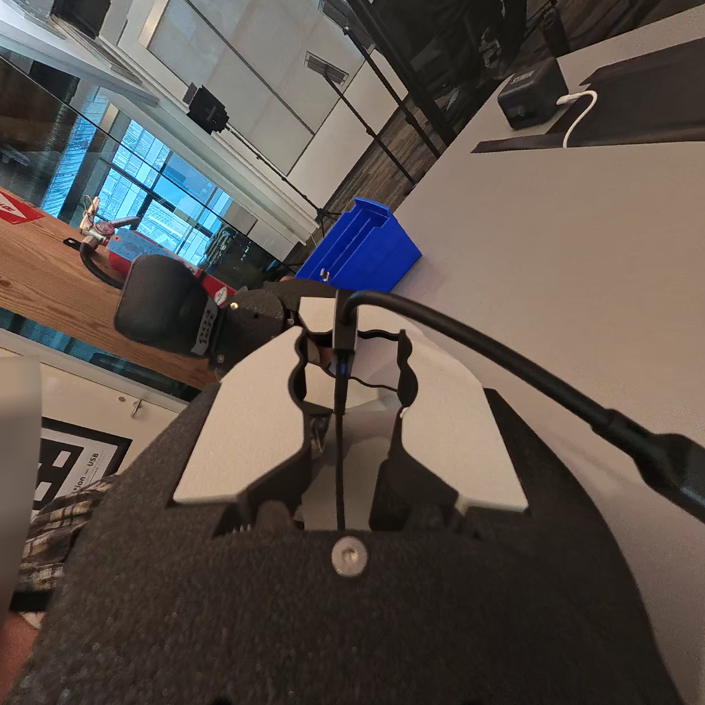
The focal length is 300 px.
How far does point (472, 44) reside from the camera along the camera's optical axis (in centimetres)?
176.5

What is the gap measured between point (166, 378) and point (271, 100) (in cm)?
395.2

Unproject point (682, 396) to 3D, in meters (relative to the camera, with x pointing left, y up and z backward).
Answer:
(-0.214, -0.029, -0.192)

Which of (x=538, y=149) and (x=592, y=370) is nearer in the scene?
(x=592, y=370)

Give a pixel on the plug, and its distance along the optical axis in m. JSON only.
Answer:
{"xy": [343, 368], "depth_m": 0.145}

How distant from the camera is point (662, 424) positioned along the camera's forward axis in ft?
0.632

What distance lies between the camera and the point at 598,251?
282 mm

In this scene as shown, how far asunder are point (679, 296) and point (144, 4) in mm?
5693

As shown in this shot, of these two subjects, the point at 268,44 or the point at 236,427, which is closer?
the point at 236,427

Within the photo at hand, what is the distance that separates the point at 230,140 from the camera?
13.197 ft

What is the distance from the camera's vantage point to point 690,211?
0.241 meters

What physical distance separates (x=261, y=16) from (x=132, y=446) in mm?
5057

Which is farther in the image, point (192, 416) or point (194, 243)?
point (194, 243)

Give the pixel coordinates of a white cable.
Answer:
(594,96)

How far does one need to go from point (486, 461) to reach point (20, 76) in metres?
4.462

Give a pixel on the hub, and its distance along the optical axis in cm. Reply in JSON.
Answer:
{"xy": [345, 324], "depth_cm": 13.1}

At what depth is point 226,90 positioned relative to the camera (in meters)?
3.921

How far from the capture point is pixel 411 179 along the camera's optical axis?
8.574ft

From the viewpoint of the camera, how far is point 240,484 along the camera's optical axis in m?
0.064

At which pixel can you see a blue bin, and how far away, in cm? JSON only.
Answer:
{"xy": [362, 252], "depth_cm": 47.0}

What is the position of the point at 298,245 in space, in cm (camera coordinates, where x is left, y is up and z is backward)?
(89.6, 177.7, -492.6)

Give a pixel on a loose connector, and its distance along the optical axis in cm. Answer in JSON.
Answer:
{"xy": [671, 469], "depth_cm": 5.8}
